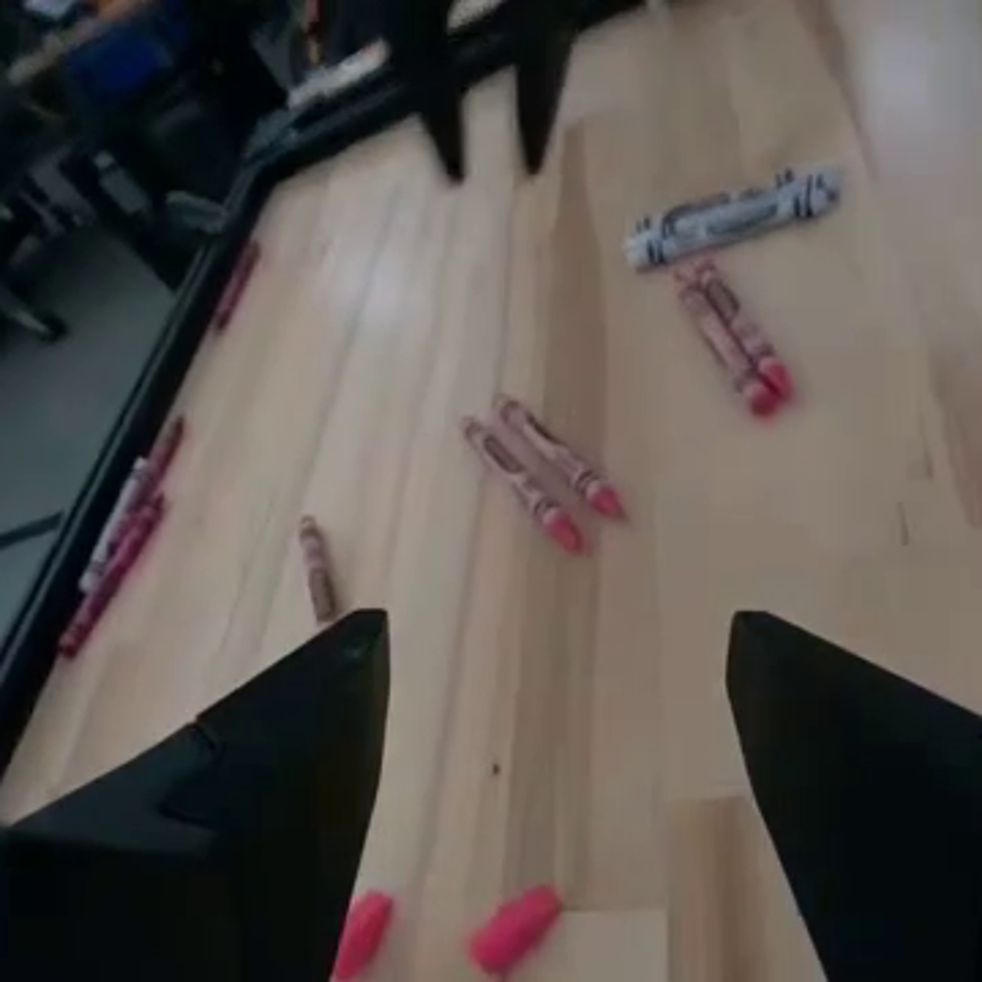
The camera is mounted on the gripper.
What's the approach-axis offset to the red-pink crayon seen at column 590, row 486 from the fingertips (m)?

0.192m

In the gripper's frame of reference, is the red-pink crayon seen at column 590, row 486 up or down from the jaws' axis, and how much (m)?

down 0.045m

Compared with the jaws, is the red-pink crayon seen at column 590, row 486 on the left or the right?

right

